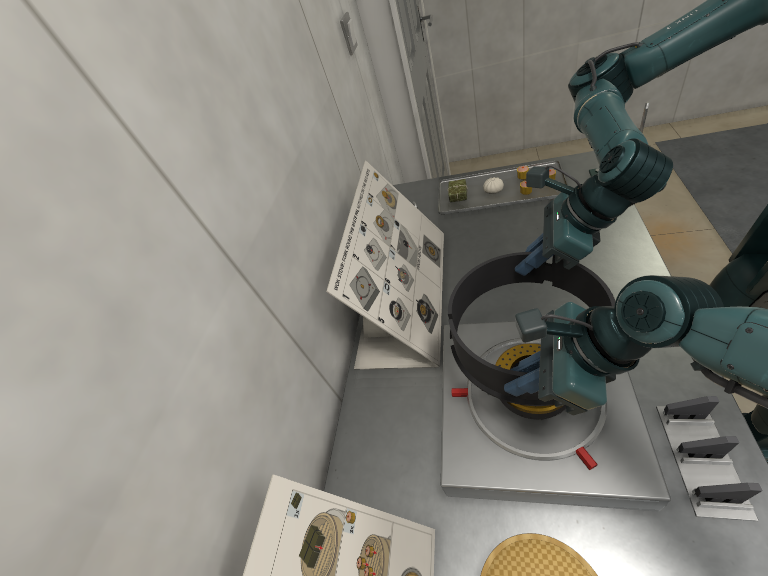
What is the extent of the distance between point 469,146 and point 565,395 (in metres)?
2.598

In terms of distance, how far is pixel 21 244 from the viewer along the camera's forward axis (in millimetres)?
278

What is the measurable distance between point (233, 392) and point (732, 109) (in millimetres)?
3204

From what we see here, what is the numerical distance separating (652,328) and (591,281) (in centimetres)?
26.7

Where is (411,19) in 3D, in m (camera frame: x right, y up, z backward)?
(0.113, 1.102, -1.531)

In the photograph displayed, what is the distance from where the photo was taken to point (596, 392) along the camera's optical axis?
0.370 meters

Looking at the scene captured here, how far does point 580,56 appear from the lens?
86.00 inches

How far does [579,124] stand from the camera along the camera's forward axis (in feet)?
1.995

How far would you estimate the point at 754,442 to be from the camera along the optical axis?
1.827 feet

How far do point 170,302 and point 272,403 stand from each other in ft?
0.768

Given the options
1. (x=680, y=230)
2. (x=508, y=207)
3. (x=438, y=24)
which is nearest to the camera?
(x=508, y=207)

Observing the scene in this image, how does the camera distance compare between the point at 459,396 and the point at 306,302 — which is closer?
the point at 459,396

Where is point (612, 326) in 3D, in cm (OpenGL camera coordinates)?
(21.2, -3.6, -34.6)

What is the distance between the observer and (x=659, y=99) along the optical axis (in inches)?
90.66

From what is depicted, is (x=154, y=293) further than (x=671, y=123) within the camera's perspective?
No

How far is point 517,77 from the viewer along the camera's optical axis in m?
2.308

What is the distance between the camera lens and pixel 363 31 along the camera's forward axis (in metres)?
1.215

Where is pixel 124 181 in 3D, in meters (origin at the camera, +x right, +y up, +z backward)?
(-0.252, 0.103, -0.362)

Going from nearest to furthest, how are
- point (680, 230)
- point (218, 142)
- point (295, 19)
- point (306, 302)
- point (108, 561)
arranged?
point (108, 561), point (218, 142), point (306, 302), point (295, 19), point (680, 230)

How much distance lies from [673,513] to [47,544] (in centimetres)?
71.8

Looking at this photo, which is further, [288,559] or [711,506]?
[711,506]

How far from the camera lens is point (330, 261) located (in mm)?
810

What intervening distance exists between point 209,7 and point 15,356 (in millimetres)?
488
